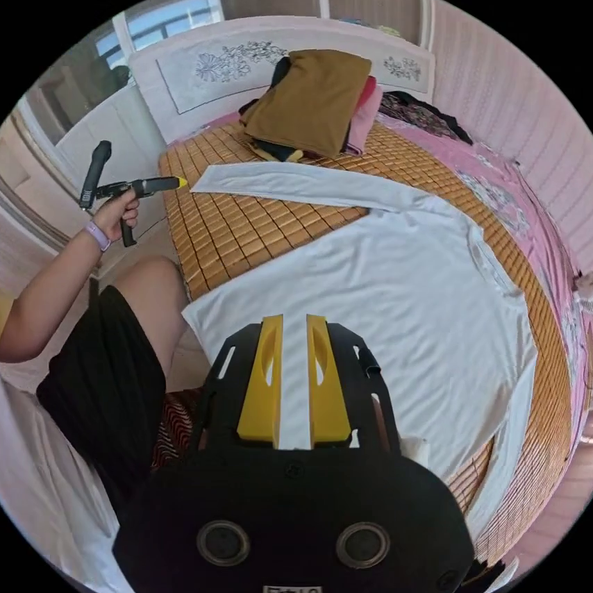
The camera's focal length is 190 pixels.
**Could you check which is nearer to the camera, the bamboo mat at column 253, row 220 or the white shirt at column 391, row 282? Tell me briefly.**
That would be the white shirt.

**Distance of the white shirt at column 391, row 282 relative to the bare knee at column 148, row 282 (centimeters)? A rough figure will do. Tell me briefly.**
Looks like 42 centimetres.

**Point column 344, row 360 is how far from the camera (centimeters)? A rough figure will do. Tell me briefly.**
I'd estimate 8 centimetres.

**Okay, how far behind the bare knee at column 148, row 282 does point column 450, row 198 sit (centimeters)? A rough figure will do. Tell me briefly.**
It's 11 centimetres farther away.

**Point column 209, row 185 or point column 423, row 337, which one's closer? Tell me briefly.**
It's point column 423, row 337.

